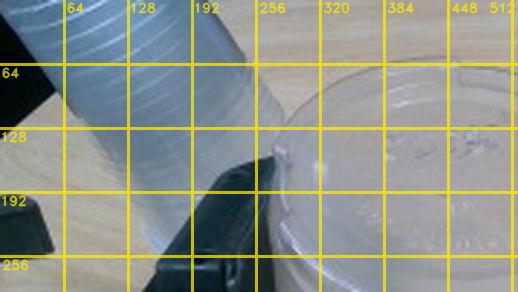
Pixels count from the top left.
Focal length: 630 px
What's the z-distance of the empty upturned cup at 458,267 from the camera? 7.3 cm.
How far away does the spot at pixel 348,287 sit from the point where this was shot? 7.4 cm.
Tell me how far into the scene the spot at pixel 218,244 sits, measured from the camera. 7.7 cm.
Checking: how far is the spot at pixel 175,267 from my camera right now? 7.3 cm.
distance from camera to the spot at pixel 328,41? 49.6 cm.
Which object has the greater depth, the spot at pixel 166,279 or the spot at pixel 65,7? The spot at pixel 65,7.
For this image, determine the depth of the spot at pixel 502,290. 7.0 cm.
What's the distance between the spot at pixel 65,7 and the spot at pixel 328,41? 33.6 cm.
